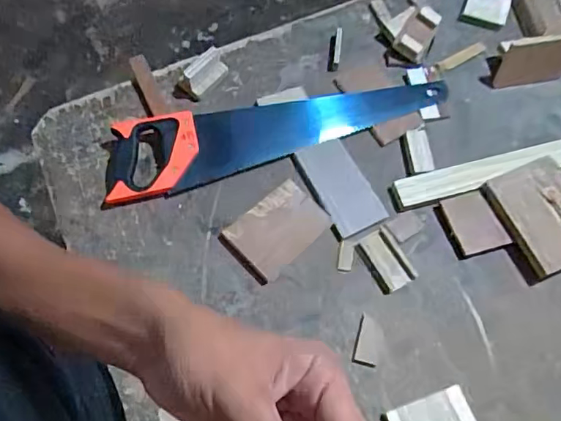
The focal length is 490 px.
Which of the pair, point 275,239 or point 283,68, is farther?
point 283,68

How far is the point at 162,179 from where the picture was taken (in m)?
0.695

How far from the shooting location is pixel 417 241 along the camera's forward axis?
2.331ft

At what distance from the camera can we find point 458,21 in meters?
0.872

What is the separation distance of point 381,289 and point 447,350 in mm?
112

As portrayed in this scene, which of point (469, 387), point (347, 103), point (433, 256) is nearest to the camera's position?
point (469, 387)

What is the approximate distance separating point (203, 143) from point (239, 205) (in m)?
0.111

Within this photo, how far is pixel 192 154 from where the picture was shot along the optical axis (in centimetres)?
70.7

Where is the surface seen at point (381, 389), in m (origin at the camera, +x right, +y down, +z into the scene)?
(0.128, 0.231, 0.636)

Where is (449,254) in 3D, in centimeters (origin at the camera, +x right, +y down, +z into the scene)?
(22.9, 6.3, 70.6)

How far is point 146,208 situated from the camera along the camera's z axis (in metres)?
0.711

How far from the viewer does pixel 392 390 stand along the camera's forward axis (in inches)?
25.02

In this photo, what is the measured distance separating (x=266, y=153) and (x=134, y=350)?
51.5cm

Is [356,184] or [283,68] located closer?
[356,184]

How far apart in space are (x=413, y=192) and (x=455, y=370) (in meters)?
0.248

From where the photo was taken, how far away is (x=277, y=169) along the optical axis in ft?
2.438

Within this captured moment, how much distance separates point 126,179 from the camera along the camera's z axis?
702 mm

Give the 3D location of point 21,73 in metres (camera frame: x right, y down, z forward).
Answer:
(-1.061, -0.560, 1.932)

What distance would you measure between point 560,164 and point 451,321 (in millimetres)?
287

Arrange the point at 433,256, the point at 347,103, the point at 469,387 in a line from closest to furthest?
the point at 469,387 < the point at 433,256 < the point at 347,103

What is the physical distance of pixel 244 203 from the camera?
71.8 cm

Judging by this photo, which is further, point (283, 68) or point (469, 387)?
point (283, 68)

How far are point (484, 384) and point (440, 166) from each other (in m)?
0.305
